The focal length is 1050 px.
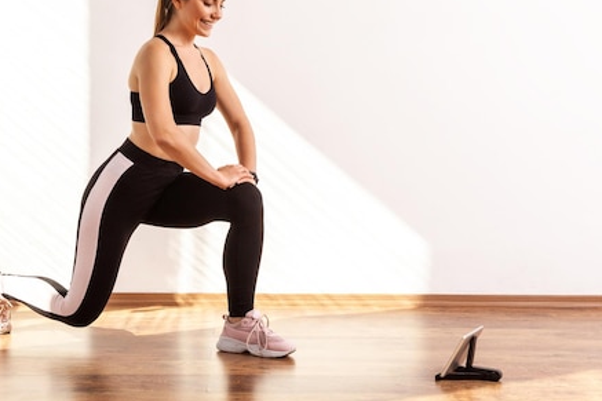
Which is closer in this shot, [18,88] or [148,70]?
[148,70]

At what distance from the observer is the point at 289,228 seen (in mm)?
3868

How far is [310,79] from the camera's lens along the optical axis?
3.82 metres

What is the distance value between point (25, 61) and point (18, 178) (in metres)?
0.43

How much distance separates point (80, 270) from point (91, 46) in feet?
3.53

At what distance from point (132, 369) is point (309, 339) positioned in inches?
25.8

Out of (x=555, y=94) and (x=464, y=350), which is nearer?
(x=464, y=350)

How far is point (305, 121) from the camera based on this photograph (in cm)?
383

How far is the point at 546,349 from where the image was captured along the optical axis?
3.17m

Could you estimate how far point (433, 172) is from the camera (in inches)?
153

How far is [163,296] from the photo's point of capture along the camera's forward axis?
3.86 m

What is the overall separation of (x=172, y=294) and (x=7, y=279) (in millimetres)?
768

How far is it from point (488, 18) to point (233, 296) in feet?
4.93

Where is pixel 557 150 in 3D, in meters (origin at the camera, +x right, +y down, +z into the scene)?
(0.94, -0.18, 3.89)

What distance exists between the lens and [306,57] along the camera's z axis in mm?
3807

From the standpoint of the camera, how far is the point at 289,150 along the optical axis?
3.84 m

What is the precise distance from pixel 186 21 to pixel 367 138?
1.10 m

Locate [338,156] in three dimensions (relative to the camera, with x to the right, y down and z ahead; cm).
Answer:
(14, -16, 386)

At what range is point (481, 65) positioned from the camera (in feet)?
12.6

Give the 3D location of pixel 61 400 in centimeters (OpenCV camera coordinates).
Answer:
(-58, 48, 250)
